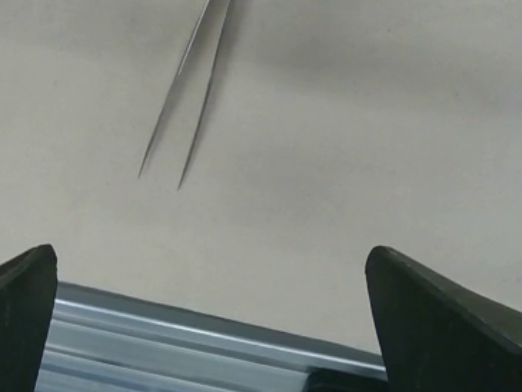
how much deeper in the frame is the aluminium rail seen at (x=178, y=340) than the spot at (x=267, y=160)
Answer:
7.6 cm.
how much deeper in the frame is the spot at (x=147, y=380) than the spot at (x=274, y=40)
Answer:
13.0 cm.
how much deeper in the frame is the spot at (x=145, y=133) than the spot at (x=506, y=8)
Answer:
4.1 cm.
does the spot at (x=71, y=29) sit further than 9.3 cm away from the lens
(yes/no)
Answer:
Yes.
